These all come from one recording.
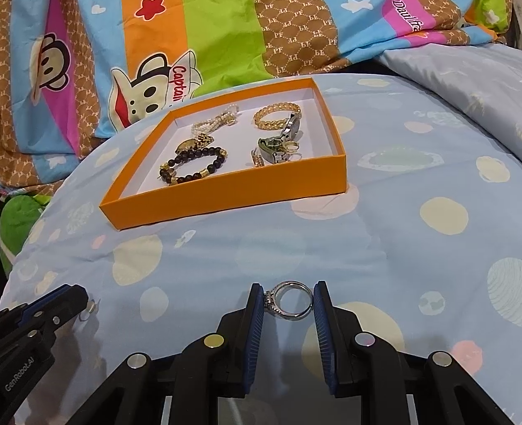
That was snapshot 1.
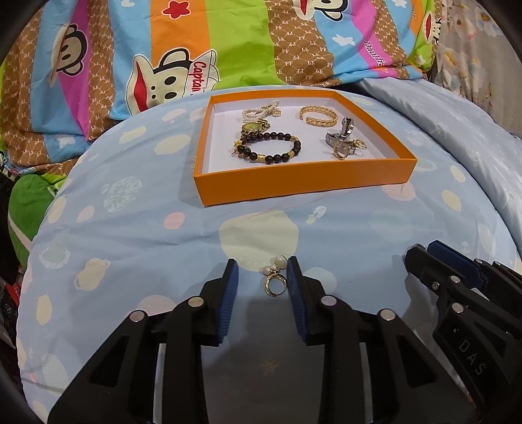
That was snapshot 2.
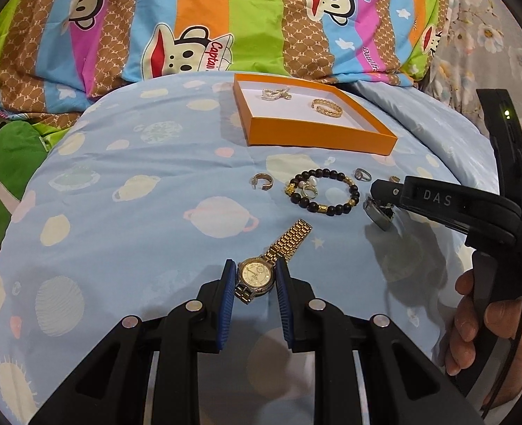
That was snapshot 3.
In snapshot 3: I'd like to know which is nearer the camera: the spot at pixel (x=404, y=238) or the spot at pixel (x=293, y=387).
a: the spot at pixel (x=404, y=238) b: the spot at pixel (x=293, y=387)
b
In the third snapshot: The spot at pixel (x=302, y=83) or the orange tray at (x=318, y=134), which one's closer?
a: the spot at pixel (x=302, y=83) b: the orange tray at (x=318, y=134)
b
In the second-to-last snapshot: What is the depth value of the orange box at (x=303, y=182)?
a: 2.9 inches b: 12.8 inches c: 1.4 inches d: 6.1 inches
d
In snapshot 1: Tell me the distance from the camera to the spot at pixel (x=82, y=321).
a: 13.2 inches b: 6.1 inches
b
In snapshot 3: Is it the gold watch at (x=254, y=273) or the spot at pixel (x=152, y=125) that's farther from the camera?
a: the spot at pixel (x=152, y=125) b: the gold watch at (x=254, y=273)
a
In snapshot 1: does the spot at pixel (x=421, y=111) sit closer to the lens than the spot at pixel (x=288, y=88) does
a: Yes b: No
a
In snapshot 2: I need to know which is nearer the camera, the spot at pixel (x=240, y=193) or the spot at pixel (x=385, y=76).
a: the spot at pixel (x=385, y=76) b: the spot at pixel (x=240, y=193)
b
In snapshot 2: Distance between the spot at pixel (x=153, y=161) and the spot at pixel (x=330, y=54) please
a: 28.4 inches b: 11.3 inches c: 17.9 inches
c
